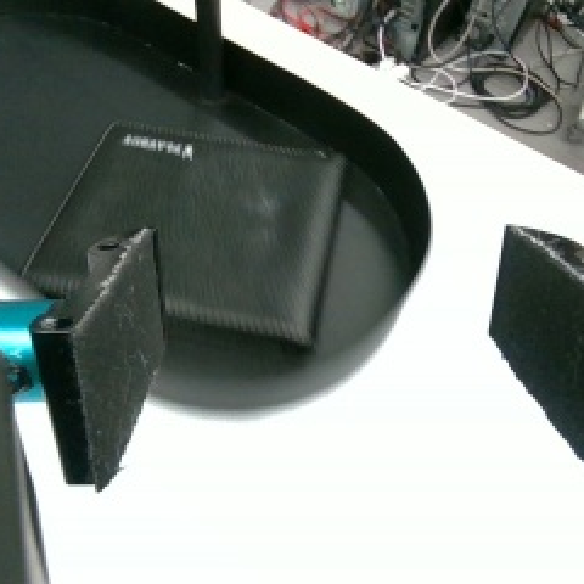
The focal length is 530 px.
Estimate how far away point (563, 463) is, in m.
0.189
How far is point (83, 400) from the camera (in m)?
0.075
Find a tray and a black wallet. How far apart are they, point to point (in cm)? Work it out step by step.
Tray: at (375, 266), depth ≈ 22.2 cm
Black wallet: at (198, 229), depth ≈ 21.4 cm
Gap across the image ≈ 7.4 cm
Depth gap = 22.2 - 21.4 = 0.8 cm
Straight-line distance = √(gap across the image² + depth gap²) = √(7.4² + 0.8²) = 7.4 cm
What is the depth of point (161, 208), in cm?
21.9
